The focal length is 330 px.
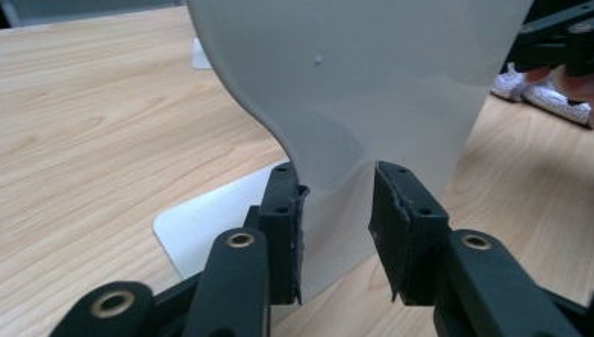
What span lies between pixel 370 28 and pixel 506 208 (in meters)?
0.176

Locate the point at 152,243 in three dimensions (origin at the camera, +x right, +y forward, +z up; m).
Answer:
(-0.071, 0.164, -0.037)

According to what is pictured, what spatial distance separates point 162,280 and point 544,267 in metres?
0.191

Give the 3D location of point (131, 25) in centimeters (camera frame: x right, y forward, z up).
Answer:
(-20.4, 41.0, 17.6)

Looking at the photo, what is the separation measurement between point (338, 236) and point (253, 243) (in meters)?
0.064

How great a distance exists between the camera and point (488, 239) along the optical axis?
6.9cm

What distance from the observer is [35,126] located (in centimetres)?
23.1

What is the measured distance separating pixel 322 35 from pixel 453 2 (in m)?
0.066

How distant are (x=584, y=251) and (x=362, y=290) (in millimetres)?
133

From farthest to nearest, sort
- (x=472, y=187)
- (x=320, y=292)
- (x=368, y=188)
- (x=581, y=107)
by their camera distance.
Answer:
(x=581, y=107)
(x=472, y=187)
(x=320, y=292)
(x=368, y=188)

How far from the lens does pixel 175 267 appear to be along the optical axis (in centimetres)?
15.4

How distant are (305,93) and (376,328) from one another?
10.9 cm

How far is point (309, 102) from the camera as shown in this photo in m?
0.079

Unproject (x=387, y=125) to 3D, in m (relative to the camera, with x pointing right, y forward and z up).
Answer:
(0.029, 0.104, 0.014)

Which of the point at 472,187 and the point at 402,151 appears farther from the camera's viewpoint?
the point at 472,187

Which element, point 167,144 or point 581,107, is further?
point 581,107

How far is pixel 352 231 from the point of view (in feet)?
0.443

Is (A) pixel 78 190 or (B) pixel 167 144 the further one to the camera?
(B) pixel 167 144

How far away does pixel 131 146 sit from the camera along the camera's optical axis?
0.222m

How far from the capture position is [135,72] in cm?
30.8

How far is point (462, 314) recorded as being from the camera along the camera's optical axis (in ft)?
0.216

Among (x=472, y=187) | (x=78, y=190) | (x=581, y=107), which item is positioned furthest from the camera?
(x=581, y=107)

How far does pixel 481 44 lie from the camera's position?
0.436ft
